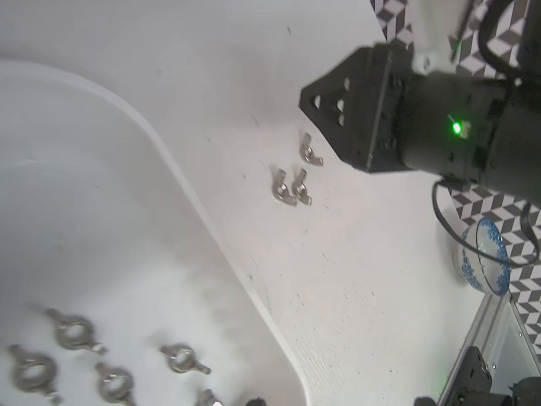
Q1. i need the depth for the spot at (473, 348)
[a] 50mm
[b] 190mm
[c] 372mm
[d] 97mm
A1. c

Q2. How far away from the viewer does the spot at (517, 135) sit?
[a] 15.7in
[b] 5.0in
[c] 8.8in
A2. b

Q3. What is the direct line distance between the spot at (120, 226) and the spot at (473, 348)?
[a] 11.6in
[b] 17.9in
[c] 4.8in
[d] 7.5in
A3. b

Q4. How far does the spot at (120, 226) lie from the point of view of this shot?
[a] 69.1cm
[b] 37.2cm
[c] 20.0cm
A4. c

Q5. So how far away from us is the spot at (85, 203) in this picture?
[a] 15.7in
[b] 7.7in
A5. b

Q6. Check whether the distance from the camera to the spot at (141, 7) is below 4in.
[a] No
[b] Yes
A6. a

